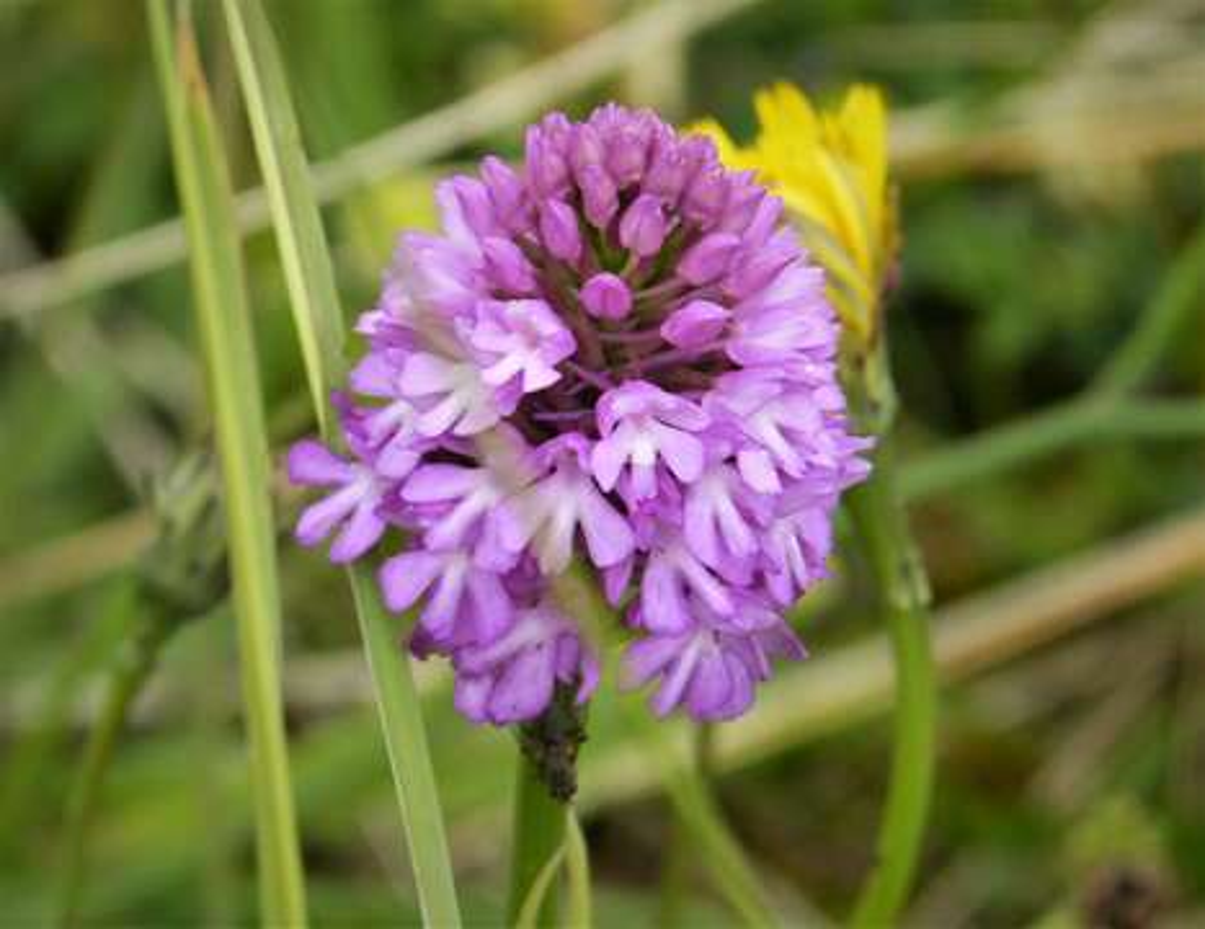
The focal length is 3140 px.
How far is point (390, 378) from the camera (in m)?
0.20
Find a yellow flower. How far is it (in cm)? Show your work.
Position in the image: (829, 187)
Endpoints: (783, 83), (878, 329)
Size in pixels = sqrt((878 - 783)^2 + (329 - 83)^2) = 264 px
Real size: about 2.0 cm
Depth = focal length * real size / size in pixels = 3140 * 2.0 / 264 = 23.8 cm
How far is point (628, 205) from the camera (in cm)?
20.5
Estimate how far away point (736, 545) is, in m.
0.19
